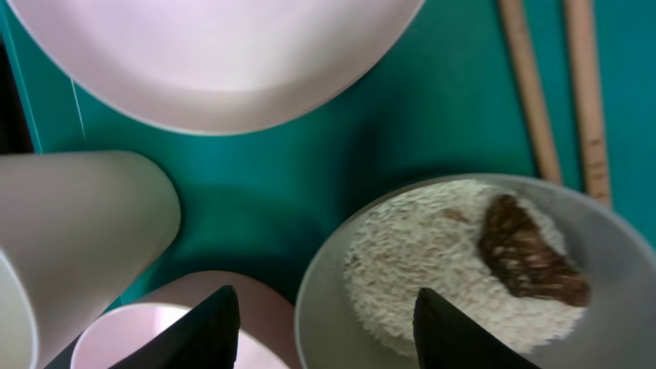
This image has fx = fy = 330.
When handing tools across in bottom-to-top image order, which of the rice at (413, 251) or the chopstick at (579, 16) passes over last?
A. the rice
B. the chopstick

B

If a wiper moved rightward across the whole photo, which would it pass later, the chopstick at (579, 16) or the rice at (413, 251)?
A. the rice
B. the chopstick

B

Is the rice at (413, 251)'s center x pixel coordinate less than the chopstick at (579, 16)'s?
A. no
B. yes

B

